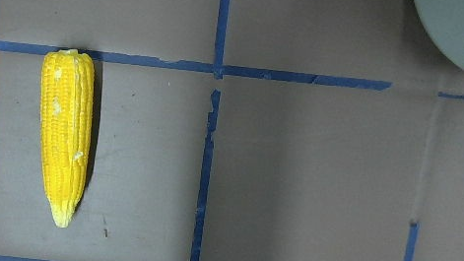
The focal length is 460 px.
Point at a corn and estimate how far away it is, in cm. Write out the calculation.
Position in the image: (67, 80)
Edges: (60, 227), (68, 50)
Size in the image = √((68 - 60)² + (227 - 50)²) = 177 px
Actual size ≈ 18.8 cm
Distance = focal length × actual size / size in the image = 460 × 18.8 / 177 = 48.9 cm
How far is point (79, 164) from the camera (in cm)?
47.2
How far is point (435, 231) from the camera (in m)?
0.509
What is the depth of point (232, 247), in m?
0.513
